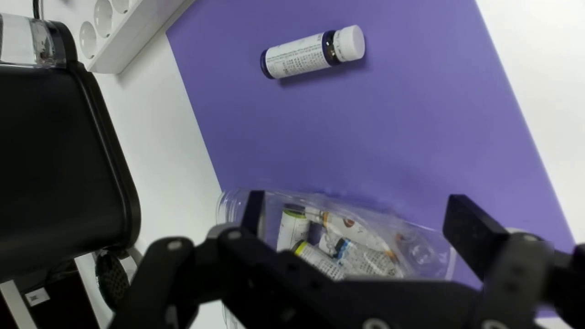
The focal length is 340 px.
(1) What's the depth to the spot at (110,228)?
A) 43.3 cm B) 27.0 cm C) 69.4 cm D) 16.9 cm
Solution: A)
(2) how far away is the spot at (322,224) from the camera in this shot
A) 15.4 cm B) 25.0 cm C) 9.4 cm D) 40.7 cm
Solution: B)
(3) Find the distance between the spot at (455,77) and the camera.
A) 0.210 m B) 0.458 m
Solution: A)
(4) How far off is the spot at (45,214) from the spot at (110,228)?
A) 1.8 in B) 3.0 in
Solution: B)
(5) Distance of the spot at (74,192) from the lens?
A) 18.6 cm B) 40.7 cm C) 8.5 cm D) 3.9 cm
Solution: B)
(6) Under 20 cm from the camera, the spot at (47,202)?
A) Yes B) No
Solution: B)
